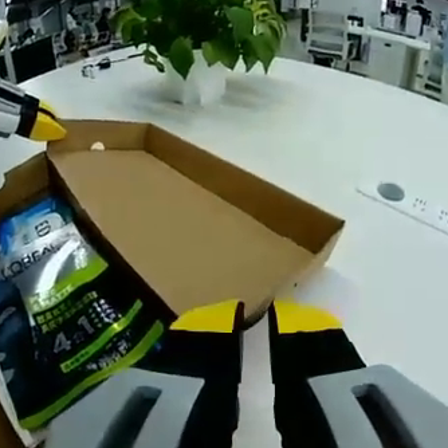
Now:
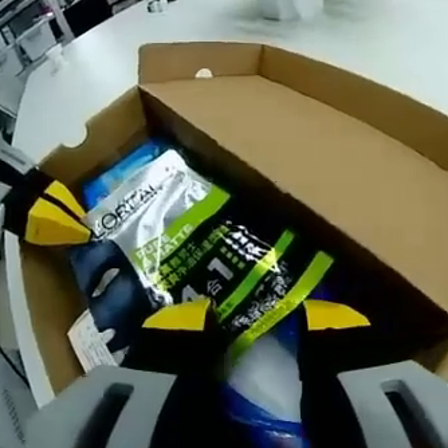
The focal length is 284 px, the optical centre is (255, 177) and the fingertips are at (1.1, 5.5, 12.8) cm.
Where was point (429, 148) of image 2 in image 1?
[263, 215]
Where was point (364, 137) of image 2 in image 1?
[208, 206]
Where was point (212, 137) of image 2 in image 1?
[86, 211]
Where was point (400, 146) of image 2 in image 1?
[239, 214]
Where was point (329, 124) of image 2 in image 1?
[183, 195]
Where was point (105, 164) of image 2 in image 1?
[14, 209]
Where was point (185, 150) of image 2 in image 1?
[75, 214]
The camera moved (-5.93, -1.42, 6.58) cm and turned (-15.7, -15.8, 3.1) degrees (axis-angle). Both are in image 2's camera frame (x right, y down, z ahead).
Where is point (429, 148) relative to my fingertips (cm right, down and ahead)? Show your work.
Same point in image 1: (263, 215)
Lens distortion: too large to triangulate
Depth by eye ≈ 20.0 cm
Right of the camera ≈ 14.3 cm
Down from the camera ≈ -2.4 cm
From the fingertips = (right, down, depth) - fingertips = (14.3, -2.4, 20.0) - (1.1, 5.5, 12.8) = (13.2, -7.9, 7.2) cm
Between the fingers? no
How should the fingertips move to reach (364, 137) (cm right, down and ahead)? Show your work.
Same point in image 1: (208, 206)
Lens distortion: too large to triangulate
Depth by eye ≈ 21.0 cm
Right of the camera ≈ 8.6 cm
Down from the camera ≈ -3.1 cm
From the fingertips = (right, down, depth) - fingertips = (8.6, -3.1, 21.0) - (1.1, 5.5, 12.8) = (7.5, -8.6, 8.2) cm
Between the fingers? no
